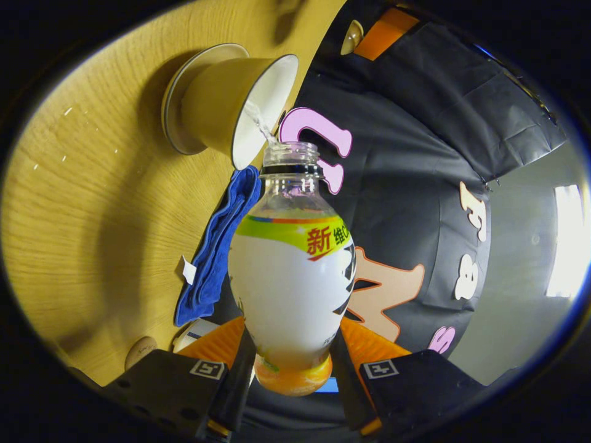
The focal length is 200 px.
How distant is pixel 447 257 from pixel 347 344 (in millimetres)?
773

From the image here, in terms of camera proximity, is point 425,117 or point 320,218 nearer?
point 320,218

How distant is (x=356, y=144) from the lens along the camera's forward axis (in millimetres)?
685

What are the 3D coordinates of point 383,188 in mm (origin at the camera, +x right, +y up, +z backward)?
(323, 138, -657)

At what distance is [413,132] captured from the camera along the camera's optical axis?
664mm

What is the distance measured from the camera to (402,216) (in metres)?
0.622

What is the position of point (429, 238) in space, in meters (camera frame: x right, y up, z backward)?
(0.496, -0.068, -0.603)

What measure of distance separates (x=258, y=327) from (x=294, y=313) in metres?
0.024

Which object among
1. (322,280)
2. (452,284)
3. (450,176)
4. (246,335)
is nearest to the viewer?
(322,280)

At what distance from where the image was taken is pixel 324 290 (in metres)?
0.073

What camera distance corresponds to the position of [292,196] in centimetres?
8.4

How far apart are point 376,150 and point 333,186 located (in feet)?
0.925

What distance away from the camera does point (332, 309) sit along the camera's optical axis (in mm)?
78

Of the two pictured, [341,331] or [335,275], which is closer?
[335,275]

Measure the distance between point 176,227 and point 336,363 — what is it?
0.204 metres

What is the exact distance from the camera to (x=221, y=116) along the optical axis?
0.259 feet

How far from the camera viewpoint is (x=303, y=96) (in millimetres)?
612

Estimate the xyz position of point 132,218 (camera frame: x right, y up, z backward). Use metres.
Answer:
(-0.120, 0.004, -0.107)

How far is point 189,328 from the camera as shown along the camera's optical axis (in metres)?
0.261

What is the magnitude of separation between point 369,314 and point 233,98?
0.625 m

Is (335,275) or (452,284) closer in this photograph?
(335,275)

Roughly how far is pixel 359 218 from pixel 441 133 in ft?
2.242

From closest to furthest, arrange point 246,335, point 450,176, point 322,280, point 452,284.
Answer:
1. point 322,280
2. point 246,335
3. point 452,284
4. point 450,176
